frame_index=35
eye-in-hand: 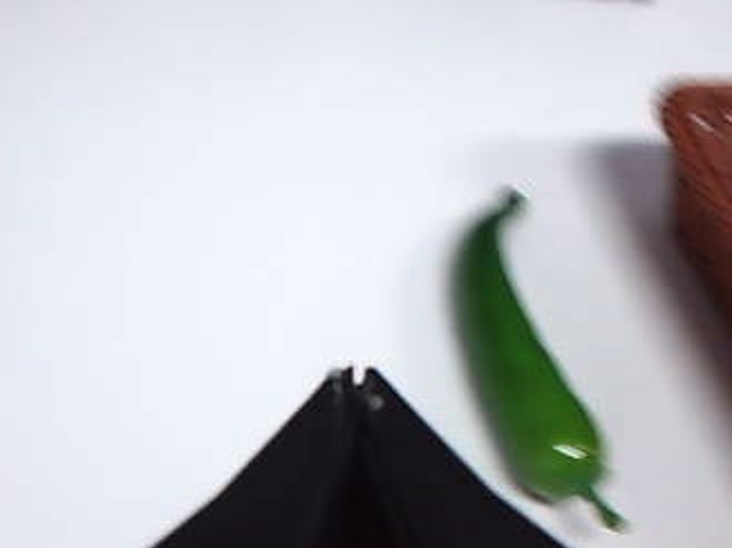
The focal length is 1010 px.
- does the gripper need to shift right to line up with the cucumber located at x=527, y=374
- Yes
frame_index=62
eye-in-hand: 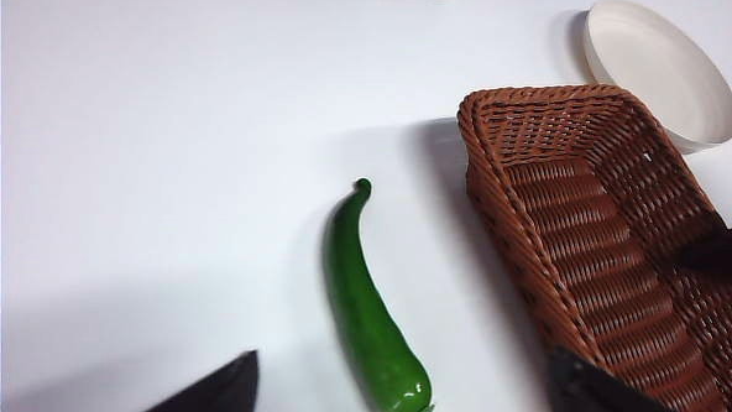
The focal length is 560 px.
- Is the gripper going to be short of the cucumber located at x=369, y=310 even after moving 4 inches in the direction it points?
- Yes
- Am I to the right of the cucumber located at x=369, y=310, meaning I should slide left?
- Yes
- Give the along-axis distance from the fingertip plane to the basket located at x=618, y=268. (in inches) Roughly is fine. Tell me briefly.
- About 11 inches, forward only.
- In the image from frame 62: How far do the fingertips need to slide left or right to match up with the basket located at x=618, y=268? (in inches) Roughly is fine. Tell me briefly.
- 6 inches to the right or so.
